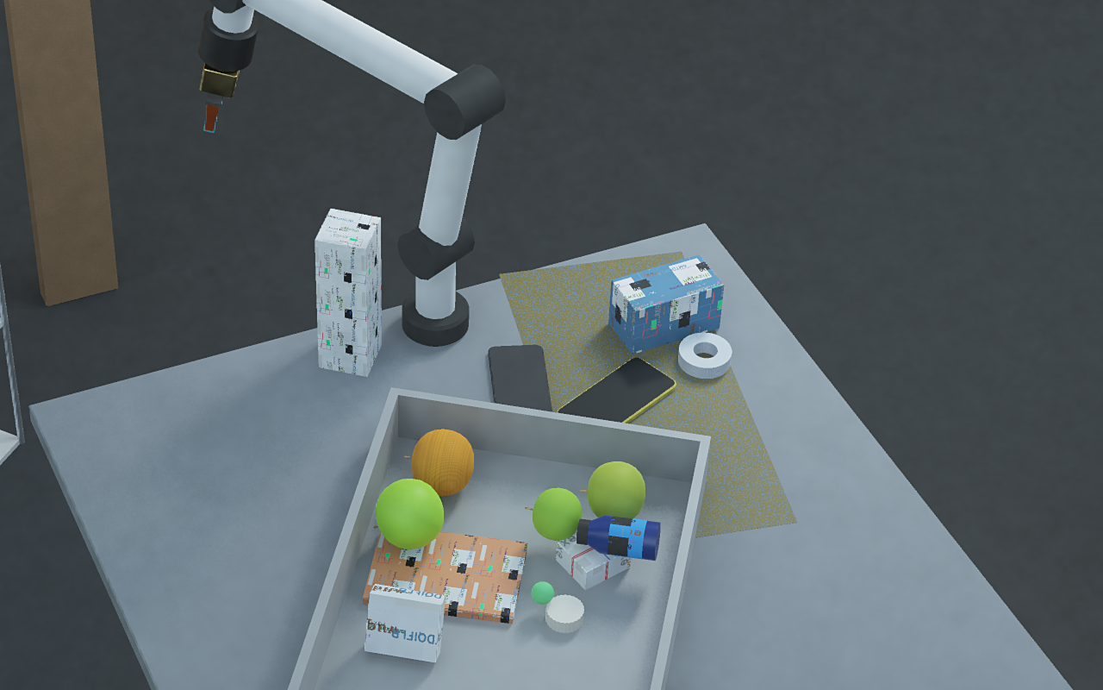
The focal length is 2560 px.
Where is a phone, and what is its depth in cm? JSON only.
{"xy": [520, 377], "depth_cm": 328.7}
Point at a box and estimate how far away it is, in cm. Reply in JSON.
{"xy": [348, 291], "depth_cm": 319.9}
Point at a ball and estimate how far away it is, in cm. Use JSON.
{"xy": [542, 592], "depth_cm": 296.5}
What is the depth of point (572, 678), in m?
2.919
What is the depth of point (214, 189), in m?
4.893
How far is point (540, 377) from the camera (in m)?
3.288
